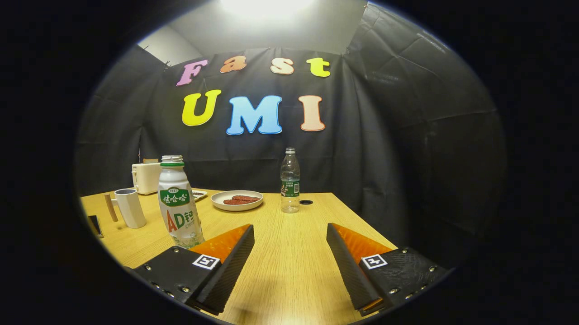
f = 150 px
Distance of the juice bottle at (178, 205) from the lens?
A: 35.3 inches B: 5.8 inches C: 19.3 inches D: 10.6 inches
-> B
Distance of the spot at (314, 269) from the lens?
A: 6.9 inches B: 12.6 inches C: 3.8 inches
-> A
Distance of the spot at (270, 237) from the lens?
A: 11.6 inches B: 6.1 inches
-> A
Distance of the worktop at (289, 271) from the lens?
A: 4.8 inches B: 6.8 inches
-> B
Distance of the spot at (263, 250) from the lens?
A: 18.3 inches B: 4.8 inches C: 2.4 inches D: 9.3 inches
-> D
